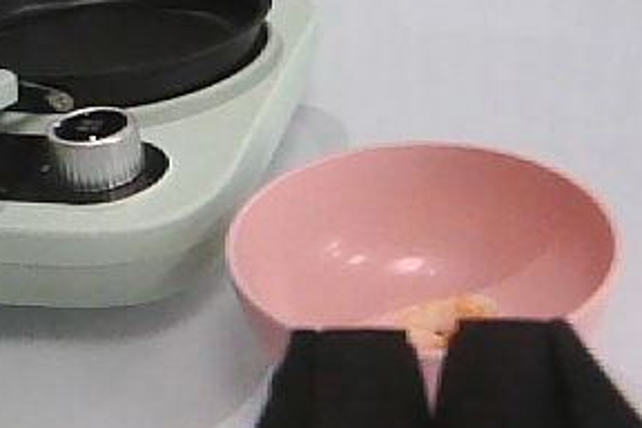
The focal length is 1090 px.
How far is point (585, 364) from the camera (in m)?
0.104
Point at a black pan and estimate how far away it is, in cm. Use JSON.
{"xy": [92, 27], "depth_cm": 55.4}
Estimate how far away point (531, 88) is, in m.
0.620
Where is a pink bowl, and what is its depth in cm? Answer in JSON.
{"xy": [360, 235], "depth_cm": 41.8}
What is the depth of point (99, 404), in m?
0.384
